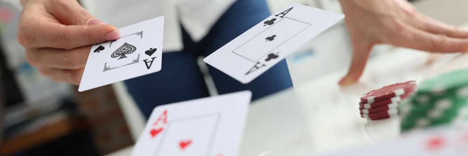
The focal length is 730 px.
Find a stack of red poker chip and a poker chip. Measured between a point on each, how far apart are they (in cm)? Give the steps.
Stack of red poker chip: pixel (385, 100), depth ≈ 47.7 cm
Poker chip: pixel (388, 92), depth ≈ 48.8 cm
Offset across the image ≈ 0.7 cm
Depth offset = 48.8 - 47.7 = 1.1 cm
Total distance = √(offset across the image² + depth offset²) = √(0.7² + 1.1²) = 1.3 cm
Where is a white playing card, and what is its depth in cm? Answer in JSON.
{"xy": [271, 42], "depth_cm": 46.1}
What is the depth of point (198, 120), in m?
0.43
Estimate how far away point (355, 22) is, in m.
0.64
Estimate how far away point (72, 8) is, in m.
0.56
